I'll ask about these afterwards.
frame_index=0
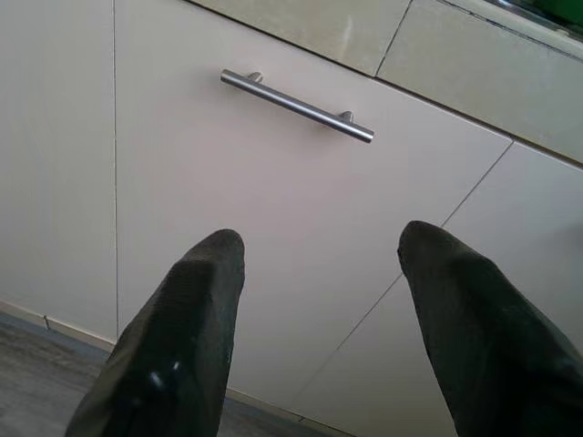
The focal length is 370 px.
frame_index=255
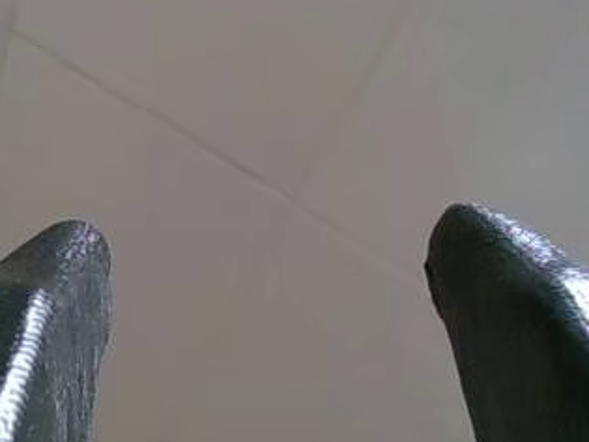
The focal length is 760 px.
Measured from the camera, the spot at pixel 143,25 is 38.2 cm away.
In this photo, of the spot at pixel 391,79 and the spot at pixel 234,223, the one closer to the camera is the spot at pixel 391,79.
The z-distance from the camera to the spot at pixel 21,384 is 6.2 cm.
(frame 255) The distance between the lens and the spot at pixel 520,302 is 7.9 cm.
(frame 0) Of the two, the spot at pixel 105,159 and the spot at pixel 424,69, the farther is the spot at pixel 105,159.
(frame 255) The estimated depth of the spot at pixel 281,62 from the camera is 36.4 cm.
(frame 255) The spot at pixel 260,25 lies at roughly 36.0 cm from the camera.
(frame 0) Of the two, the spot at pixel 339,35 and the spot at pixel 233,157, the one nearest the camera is the spot at pixel 339,35.
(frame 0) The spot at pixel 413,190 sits 39.1 cm from the camera.
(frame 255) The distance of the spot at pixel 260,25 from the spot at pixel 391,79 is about 6.8 cm.
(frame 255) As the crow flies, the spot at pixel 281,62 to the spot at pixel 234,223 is 9.2 cm.
